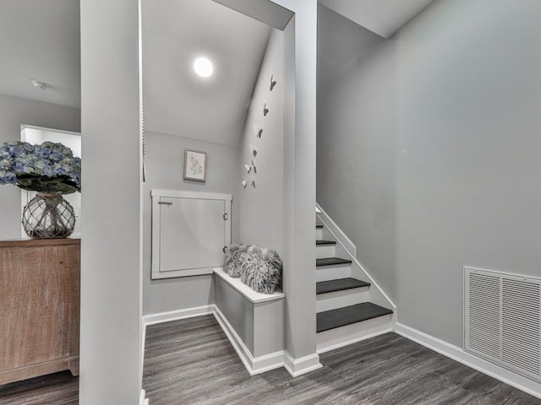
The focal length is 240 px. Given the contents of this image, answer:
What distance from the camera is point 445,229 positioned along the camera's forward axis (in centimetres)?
184

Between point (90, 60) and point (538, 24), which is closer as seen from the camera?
point (90, 60)

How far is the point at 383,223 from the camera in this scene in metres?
2.30

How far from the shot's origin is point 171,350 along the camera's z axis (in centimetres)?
185

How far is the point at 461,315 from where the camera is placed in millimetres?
1720

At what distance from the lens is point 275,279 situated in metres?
1.76

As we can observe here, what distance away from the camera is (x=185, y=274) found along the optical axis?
8.20ft

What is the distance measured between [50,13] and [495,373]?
11.7ft

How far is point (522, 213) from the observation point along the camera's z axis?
145 centimetres

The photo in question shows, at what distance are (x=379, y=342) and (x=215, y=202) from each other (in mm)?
2036

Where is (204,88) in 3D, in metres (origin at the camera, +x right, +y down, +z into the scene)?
(-0.65, -1.12, 2.35)

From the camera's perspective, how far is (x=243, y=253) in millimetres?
2242

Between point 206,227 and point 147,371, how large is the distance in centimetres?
135

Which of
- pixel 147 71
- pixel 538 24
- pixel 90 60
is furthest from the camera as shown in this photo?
pixel 147 71

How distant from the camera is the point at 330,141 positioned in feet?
10.0

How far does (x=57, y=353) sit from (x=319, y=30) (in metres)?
4.18

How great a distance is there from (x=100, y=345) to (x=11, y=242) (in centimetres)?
61

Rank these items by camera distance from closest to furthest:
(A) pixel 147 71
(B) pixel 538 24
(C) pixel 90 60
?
(C) pixel 90 60 < (B) pixel 538 24 < (A) pixel 147 71

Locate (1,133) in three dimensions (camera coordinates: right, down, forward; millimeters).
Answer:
(-2107, -539, 1879)

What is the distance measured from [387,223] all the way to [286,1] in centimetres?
195

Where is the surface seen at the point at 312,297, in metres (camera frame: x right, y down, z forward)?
(0.29, 0.67, 1.68)

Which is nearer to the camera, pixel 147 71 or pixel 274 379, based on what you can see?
pixel 274 379

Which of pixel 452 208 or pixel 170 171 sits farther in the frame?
pixel 170 171
